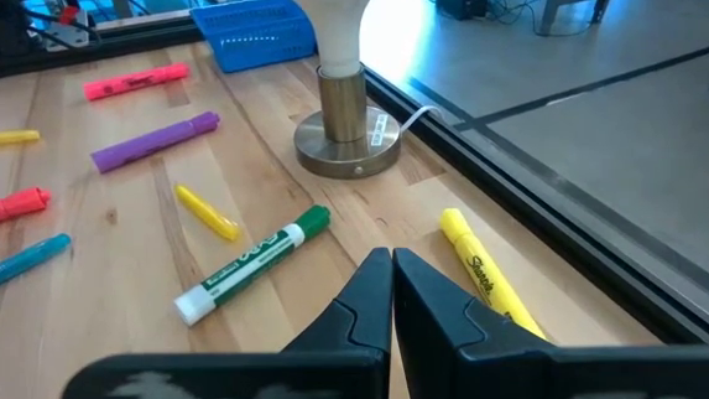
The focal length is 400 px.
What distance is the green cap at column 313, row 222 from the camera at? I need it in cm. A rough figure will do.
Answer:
about 29 cm
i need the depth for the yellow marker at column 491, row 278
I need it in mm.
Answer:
about 247 mm
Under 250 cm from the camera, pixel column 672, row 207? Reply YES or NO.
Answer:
YES
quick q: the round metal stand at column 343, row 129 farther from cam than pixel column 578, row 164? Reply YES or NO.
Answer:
NO
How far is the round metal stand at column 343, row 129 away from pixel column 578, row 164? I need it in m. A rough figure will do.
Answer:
about 1.77 m
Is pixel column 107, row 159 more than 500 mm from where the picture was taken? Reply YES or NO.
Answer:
NO
